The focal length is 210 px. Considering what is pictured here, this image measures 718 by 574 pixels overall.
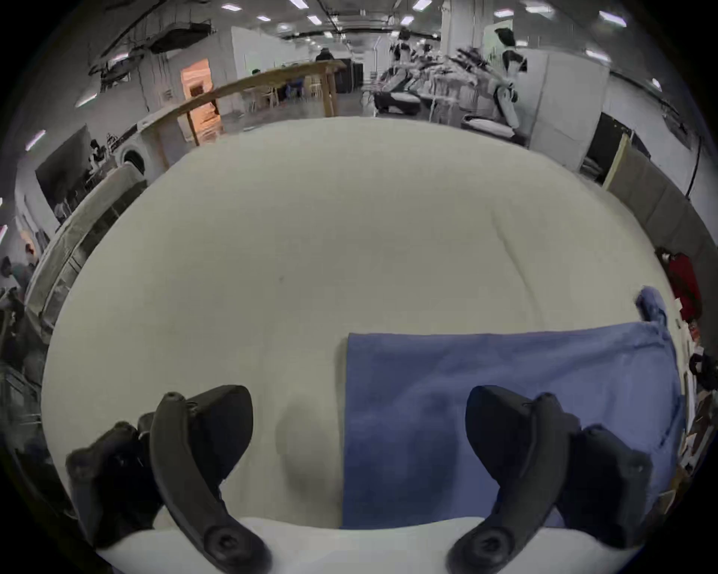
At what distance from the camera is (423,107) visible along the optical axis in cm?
230.4

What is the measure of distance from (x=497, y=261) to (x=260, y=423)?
0.20 m

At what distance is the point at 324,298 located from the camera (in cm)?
14.1

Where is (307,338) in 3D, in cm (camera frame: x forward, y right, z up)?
(12.5, -3.2, -3.1)

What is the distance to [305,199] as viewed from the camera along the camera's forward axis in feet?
0.70

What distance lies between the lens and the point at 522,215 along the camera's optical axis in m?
0.19

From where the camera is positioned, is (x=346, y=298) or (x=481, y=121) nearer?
(x=346, y=298)

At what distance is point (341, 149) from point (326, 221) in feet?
0.63

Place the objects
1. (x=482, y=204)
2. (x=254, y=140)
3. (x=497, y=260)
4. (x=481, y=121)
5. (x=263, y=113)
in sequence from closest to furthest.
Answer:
(x=497, y=260) < (x=482, y=204) < (x=254, y=140) < (x=481, y=121) < (x=263, y=113)

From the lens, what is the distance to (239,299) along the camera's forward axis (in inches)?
5.69

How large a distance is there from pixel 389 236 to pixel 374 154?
0.614 ft

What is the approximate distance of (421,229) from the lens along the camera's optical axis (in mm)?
175

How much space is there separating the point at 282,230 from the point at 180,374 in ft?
0.49

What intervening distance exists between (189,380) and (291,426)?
0.09m

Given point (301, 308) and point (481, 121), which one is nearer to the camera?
point (301, 308)

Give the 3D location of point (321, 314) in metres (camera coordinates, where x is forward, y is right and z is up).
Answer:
(0.134, -0.024, -0.017)

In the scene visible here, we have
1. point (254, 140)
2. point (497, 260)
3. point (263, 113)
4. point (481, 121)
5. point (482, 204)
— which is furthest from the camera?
point (263, 113)

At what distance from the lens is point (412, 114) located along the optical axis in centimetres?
226.8

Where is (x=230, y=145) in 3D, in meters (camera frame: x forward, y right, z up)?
(0.431, -0.358, 0.396)

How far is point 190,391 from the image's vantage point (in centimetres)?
10.5

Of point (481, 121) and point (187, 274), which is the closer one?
point (187, 274)

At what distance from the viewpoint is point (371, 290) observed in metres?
0.14

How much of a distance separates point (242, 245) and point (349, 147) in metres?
0.24
